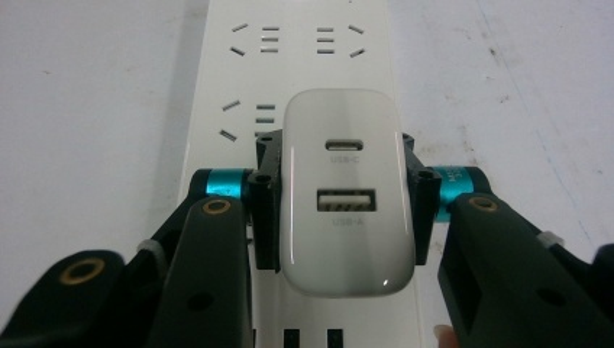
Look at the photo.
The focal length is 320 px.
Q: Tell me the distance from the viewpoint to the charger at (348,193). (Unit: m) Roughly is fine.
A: Estimated at 0.09 m.
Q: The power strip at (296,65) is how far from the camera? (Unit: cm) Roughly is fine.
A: It's roughly 14 cm from the lens.
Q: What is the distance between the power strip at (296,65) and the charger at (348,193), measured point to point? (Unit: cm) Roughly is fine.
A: My estimate is 7 cm.
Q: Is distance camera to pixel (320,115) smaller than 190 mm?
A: yes
